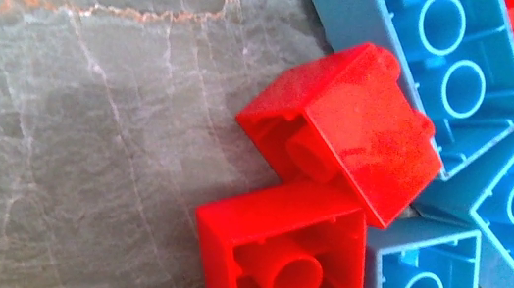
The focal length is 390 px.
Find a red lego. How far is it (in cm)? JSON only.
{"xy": [334, 121], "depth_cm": 7.2}
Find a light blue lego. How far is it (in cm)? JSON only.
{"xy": [438, 14], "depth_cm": 8.8}
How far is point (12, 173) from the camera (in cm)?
8.5
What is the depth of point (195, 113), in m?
0.095
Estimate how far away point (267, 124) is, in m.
0.087
